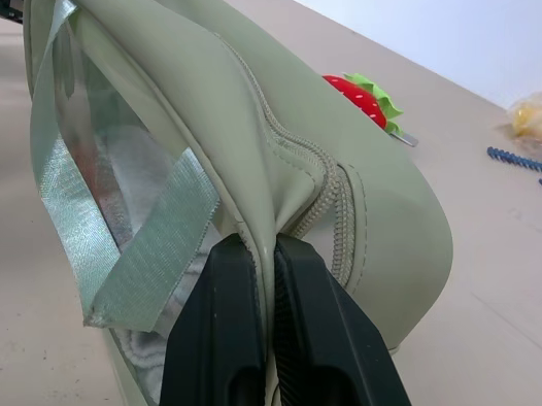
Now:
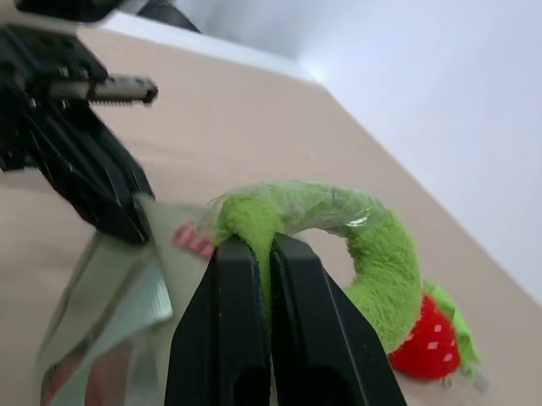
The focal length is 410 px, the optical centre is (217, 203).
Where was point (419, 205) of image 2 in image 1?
[338, 32]
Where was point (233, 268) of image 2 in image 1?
on the gripper
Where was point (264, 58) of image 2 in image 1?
out of view
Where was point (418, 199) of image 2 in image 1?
[336, 28]
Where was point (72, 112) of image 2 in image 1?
out of view
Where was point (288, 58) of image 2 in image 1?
out of view
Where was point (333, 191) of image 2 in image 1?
out of view
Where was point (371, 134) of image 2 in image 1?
out of view
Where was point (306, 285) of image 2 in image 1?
on the gripper
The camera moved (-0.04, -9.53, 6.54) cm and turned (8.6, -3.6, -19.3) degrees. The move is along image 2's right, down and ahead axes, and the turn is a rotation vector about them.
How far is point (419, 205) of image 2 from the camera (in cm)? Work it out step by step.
Match in image 1: (338, 32)
Lens distortion: small
Without the rotation = (338, 32) rotated by (-8.6, 3.6, 19.3) degrees = (400, 148)
Disparity in y = 148 − 205 = -57 px
Pixels from centre = 148 − 203 = -55 px
Depth = (focal length × move down − pixels from centre × move ahead) ÷ disparity = (410 × (-9.53) − (-55) × 6.54) ÷ (-57) = (-3907.3 − (-359.7)) ÷ (-57) = -3547.6 ÷ (-57) = 62.2 cm
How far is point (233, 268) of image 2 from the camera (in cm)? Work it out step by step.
Match in image 1: it moves with the camera, so can't triangulate
Estimated depth ≈ 7.6 cm
